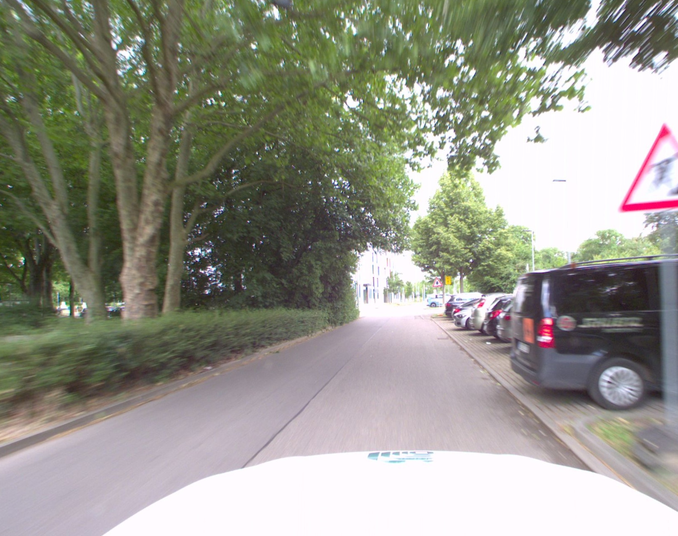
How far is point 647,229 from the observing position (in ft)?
59.5

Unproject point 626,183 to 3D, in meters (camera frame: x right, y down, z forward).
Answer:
(2.32, -0.68, 3.07)

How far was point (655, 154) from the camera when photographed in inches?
118

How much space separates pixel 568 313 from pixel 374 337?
11047mm

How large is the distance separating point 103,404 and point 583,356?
641 cm

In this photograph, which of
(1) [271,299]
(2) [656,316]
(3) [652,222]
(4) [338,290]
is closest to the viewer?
(2) [656,316]

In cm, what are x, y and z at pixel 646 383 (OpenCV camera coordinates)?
(395, 146, 468)

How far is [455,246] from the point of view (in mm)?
27766

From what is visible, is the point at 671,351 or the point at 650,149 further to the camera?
the point at 671,351

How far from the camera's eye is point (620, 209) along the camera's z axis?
3.05 m

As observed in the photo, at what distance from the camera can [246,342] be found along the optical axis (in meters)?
10.9

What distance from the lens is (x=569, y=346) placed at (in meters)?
4.73

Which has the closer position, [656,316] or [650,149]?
[650,149]

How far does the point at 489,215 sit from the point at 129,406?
87.0 ft

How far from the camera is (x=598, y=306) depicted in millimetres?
4812

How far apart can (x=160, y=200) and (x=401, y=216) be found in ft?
38.5

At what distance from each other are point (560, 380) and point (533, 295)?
3.70 ft

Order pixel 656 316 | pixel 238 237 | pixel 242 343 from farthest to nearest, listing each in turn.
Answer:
pixel 238 237
pixel 242 343
pixel 656 316

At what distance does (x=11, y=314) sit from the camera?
1616 cm

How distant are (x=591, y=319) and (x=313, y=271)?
1394 cm

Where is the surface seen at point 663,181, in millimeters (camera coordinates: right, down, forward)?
(2584, -682, 2984)

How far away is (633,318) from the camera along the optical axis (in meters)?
4.60

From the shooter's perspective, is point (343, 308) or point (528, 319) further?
point (343, 308)
